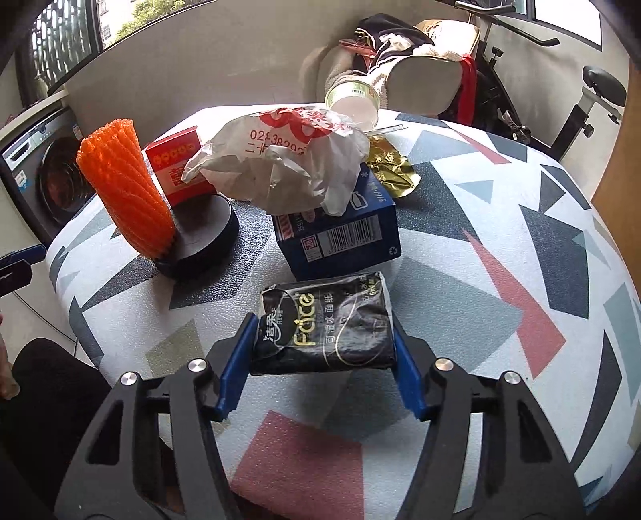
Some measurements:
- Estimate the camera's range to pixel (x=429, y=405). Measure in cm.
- Looks like 6.1 cm.
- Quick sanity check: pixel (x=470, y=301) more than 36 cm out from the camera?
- no
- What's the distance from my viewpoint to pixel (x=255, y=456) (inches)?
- It's about 4.0 in away.
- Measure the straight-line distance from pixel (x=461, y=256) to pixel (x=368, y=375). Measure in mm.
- They're about 121 mm apart.
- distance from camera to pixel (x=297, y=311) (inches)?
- It's 4.3 in away.
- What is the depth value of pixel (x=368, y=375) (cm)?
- Estimated at 12.9 cm.
